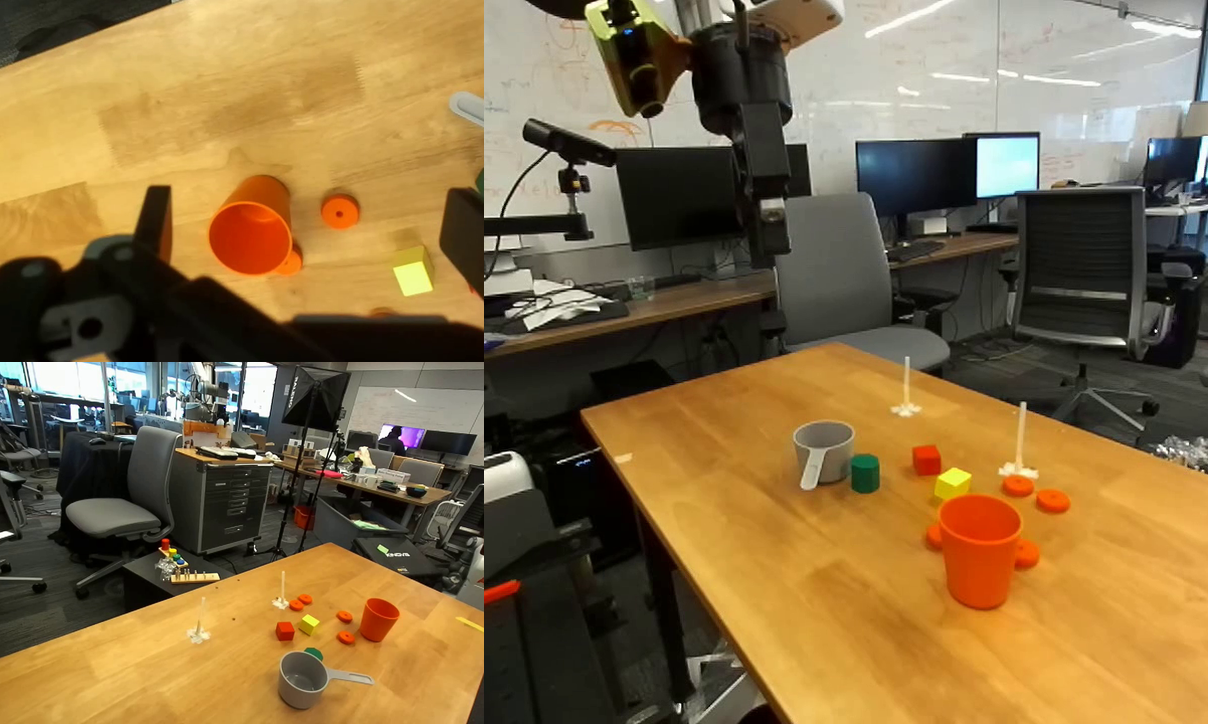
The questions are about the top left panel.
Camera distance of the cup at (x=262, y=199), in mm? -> The depth is 452 millimeters.
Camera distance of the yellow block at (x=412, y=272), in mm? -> The depth is 487 millimeters.
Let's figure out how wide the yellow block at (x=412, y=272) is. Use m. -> Just about 0.036 meters.
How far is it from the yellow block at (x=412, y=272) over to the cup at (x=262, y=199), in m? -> Straight line: 0.169 meters.
